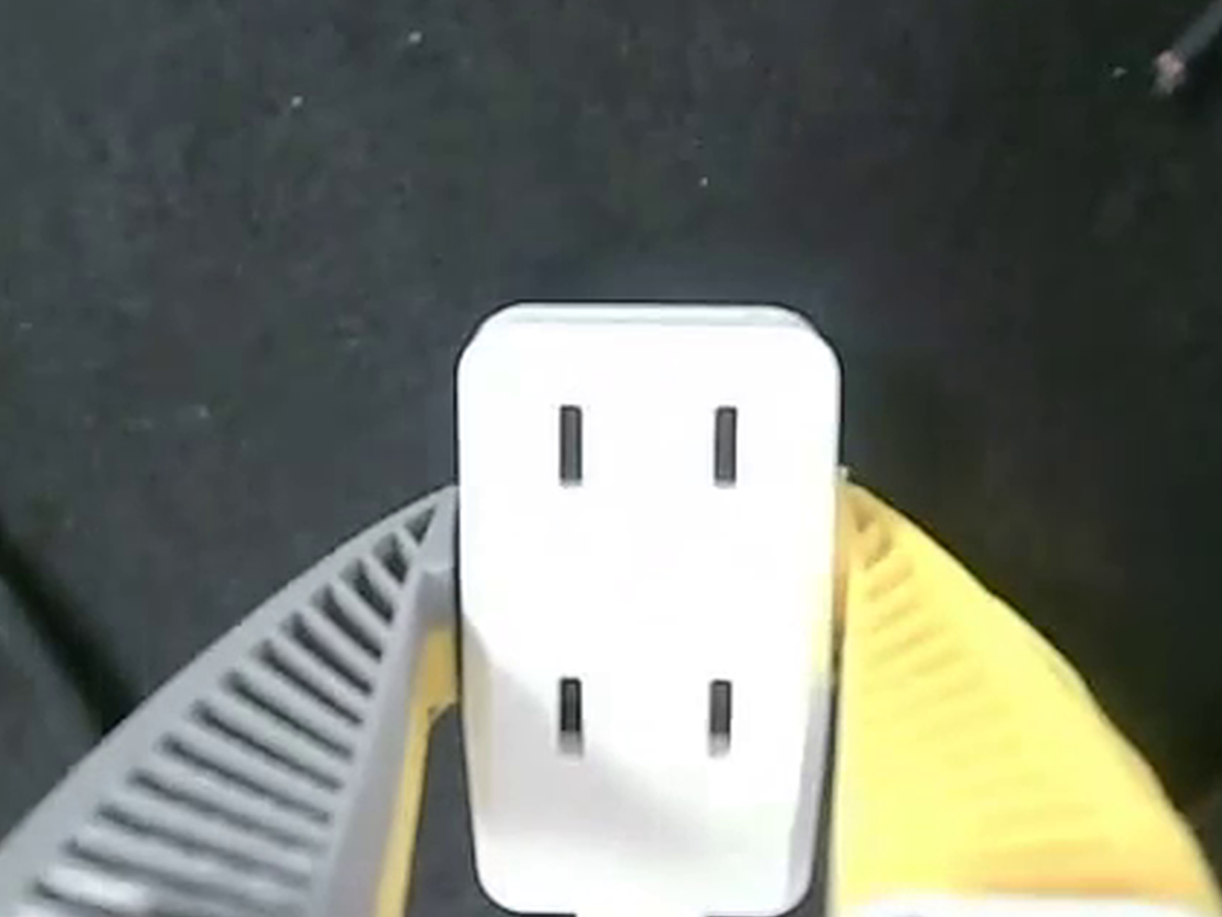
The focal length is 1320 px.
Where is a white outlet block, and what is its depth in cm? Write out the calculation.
Location: (650, 449)
Edge pixels: (464, 636), (830, 636)
Span in the image = 830 - 464 = 366 px
Actual span ~ 2.9 cm
Depth = focal length * actual span / span in the image = 1320 * 2.9 / 366 = 10.5 cm
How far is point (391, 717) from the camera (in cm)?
9.5
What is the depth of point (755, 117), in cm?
11.8
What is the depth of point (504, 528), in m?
0.103
